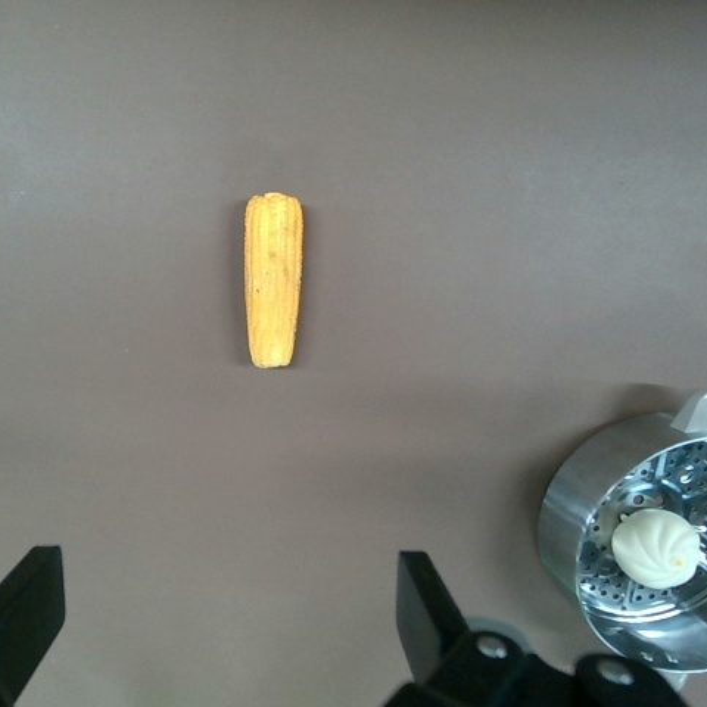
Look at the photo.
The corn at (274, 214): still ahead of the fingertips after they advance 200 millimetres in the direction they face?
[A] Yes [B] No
A

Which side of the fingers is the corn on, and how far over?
15 millimetres right

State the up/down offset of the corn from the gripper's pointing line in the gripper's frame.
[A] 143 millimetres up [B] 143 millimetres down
A

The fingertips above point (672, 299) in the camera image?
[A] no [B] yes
A

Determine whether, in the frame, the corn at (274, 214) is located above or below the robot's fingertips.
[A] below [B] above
B

